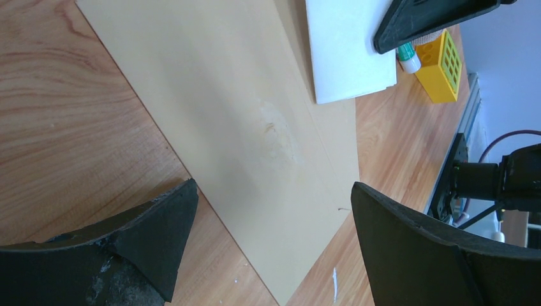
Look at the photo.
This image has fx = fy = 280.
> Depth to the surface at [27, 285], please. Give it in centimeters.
It's 5.1 cm away.
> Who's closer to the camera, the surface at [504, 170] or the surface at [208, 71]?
The closer one is the surface at [208, 71].
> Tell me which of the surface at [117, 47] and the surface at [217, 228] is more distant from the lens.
The farther one is the surface at [217, 228].
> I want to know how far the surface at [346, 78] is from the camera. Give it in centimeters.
Looks like 20.5 cm.
